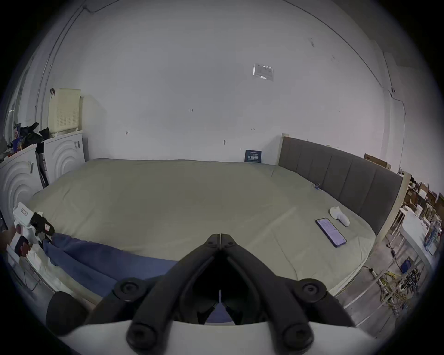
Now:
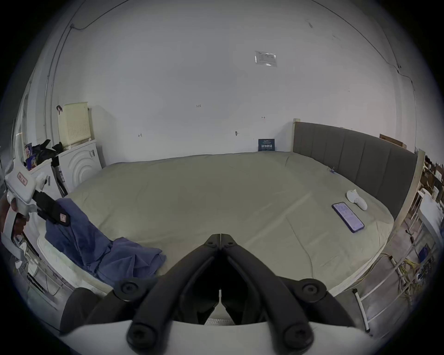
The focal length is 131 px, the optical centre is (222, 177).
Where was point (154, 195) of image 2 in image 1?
[137, 198]
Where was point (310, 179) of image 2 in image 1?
[295, 194]
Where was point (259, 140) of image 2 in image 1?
[246, 151]
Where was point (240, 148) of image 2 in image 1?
[227, 157]
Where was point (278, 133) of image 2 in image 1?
[265, 145]
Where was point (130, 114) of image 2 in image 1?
[121, 109]
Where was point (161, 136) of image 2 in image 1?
[149, 136]
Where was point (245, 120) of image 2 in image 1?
[235, 130]
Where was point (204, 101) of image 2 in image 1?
[197, 106]
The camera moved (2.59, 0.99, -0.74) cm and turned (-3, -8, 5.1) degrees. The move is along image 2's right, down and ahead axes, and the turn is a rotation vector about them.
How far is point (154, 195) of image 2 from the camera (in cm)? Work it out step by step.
In image 1: (137, 198)
Lens distortion: too large to triangulate
Depth: about 56.0 cm
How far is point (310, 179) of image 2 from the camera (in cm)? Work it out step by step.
In image 1: (295, 194)
Lens distortion: too large to triangulate
Depth: about 60.2 cm
